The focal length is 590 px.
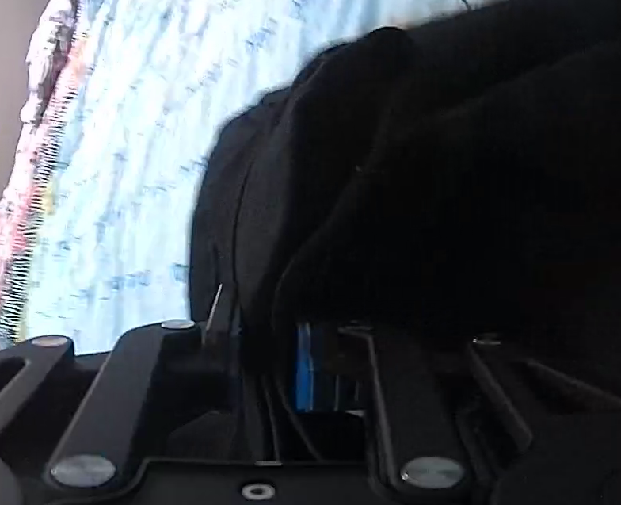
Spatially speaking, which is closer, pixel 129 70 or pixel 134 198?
pixel 134 198

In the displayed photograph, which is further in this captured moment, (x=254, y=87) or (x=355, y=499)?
(x=254, y=87)

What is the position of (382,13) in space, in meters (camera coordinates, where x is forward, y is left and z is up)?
(0.300, -0.041, 0.128)

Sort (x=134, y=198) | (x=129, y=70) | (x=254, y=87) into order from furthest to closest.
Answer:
(x=129, y=70) > (x=134, y=198) > (x=254, y=87)

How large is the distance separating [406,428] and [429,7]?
0.811 feet

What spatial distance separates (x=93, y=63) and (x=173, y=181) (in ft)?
1.894

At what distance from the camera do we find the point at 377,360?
9.0 centimetres

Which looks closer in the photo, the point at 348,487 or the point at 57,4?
the point at 348,487

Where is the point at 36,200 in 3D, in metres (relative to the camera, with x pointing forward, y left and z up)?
(1.088, 0.547, 0.093)

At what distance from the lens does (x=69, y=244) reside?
730mm

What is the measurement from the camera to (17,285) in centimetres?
105.3

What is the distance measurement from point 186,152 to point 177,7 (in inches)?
9.60

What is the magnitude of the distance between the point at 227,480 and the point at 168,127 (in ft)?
1.639

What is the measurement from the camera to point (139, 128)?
1.974 feet

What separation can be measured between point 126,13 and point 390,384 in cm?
91.4

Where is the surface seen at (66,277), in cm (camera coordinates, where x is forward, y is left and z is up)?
(70.7, 30.7, -3.8)

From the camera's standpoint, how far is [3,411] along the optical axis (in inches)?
2.65

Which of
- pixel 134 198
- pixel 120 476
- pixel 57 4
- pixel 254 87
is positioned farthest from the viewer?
pixel 57 4

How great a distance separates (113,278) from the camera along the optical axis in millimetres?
552

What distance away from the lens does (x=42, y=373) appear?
0.080m

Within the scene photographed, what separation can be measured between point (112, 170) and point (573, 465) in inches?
25.42

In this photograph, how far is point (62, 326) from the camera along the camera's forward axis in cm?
68.0

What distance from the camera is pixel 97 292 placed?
0.583 m
